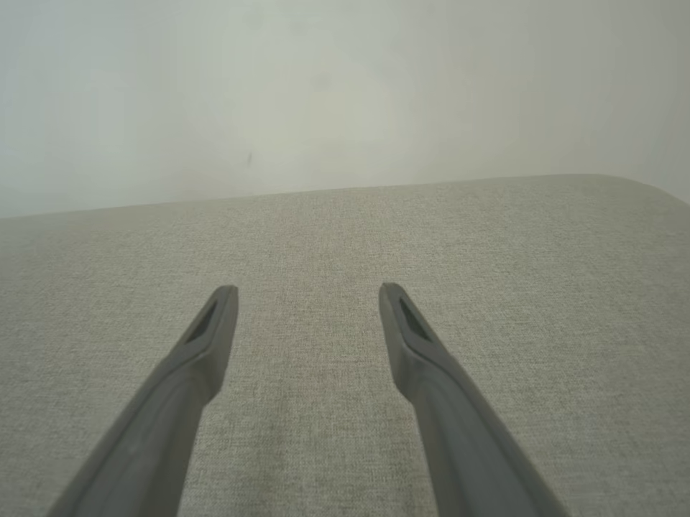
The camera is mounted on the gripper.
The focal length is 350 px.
> Guess how far the spot at pixel (x=186, y=17) is from the lens.
Estimated at 44.2cm.
> Checking: how far is the spot at pixel (x=241, y=98) from my camera right now?
Estimated at 48.9cm.
> Camera-to-spot at pixel (x=563, y=178) range?
Its depth is about 40.1cm.
